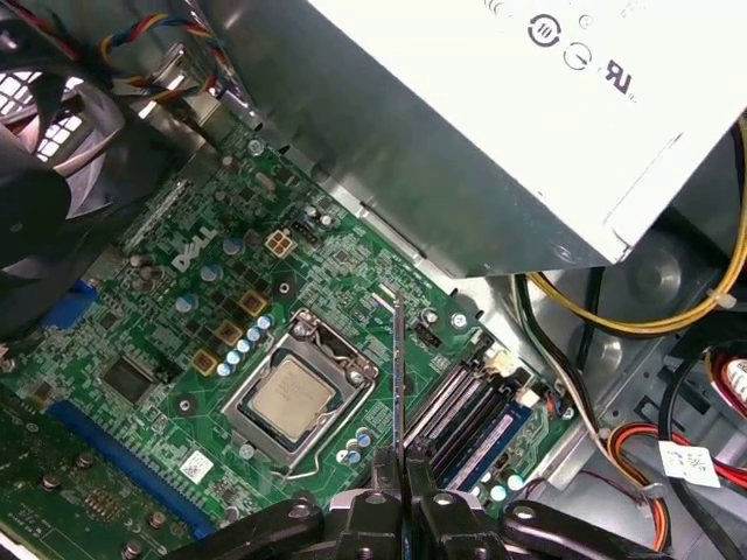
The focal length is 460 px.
Prompt: Starting at the motherboard @ (222, 373) in the picture, would you move down or up to reach the fan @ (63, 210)?
Response: up

Prompt: Going by the photo, to move the CPU socket to where the fan is, would you go right or left?
Response: left

Prompt: To reach the fan, which way would the motherboard @ (222, 373) need to slide across the image, right or left?
Response: left

